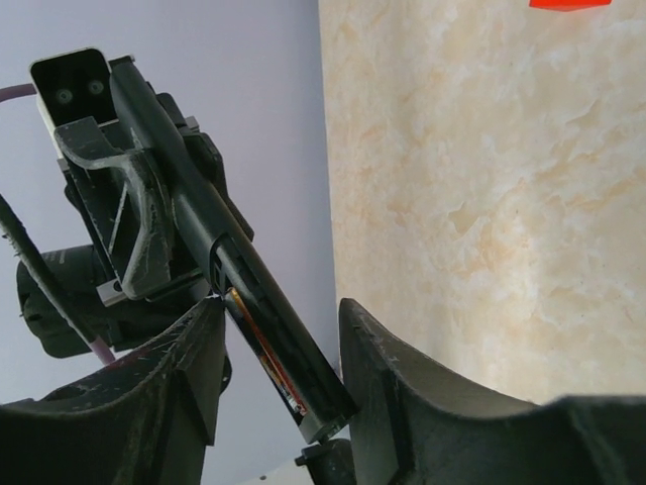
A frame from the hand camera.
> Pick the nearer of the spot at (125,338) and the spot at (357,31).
spot at (125,338)
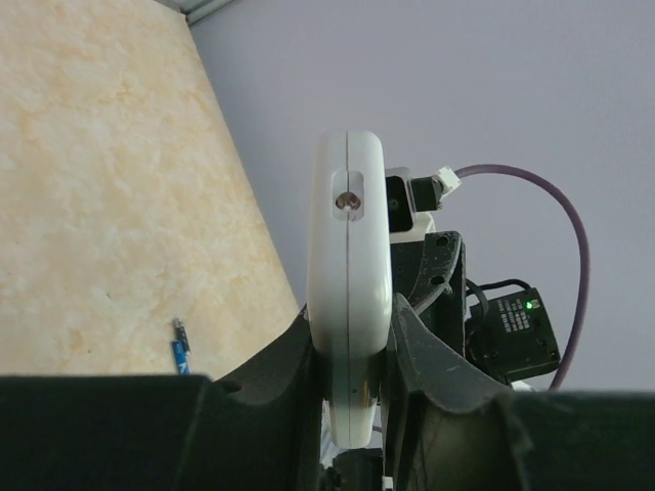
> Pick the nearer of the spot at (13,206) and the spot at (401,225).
spot at (401,225)
